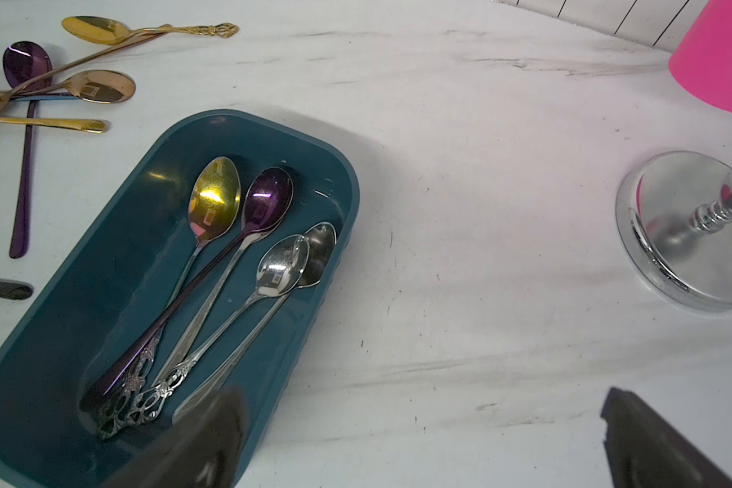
Q1. Ranked by vertical place in the image, with rank 1 nearest the top edge, which of the purple spoon seen at (271, 192) or the handle seen at (16, 290) has the lower-numbered rank?
A1. the purple spoon

Q2. To get the silver spoon seen at (320, 236) sliding away from the handle seen at (16, 290), which side of it do I hit, left or right, camera view?
A2. left

Q3. Reading the objects left to right like words in a sentence, does the handle seen at (16, 290) come after or before the silver spoon seen at (320, 236)?
A3. before

Q4. From the camera's view, which side of the purple spoon seen at (271, 192), right or left, is nearer to the gripper?
A4. right

Q5. In a coordinate system for this image where y increases upward, would the handle seen at (16, 290) get a lower y value than the purple spoon seen at (271, 192)?
A5. yes

